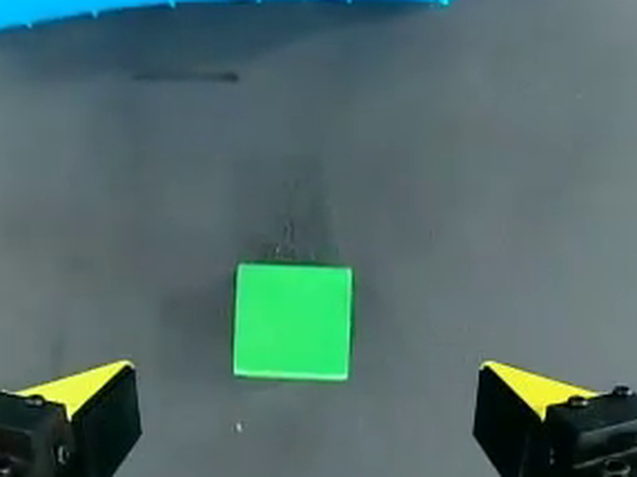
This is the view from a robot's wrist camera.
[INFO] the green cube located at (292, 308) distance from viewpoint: 115 millimeters
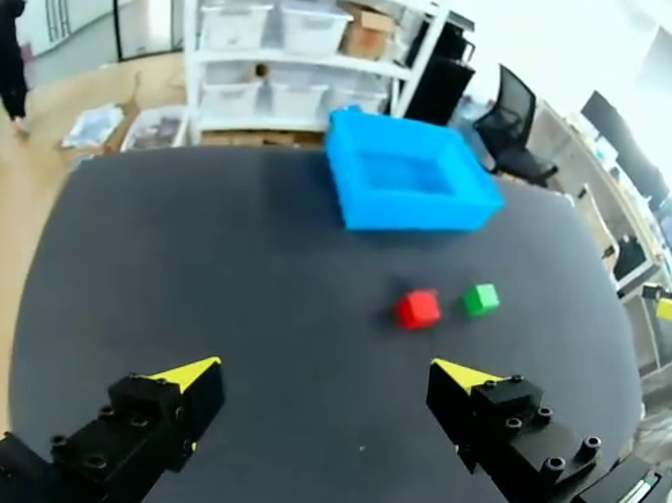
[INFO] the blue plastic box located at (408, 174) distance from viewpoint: 429 millimeters
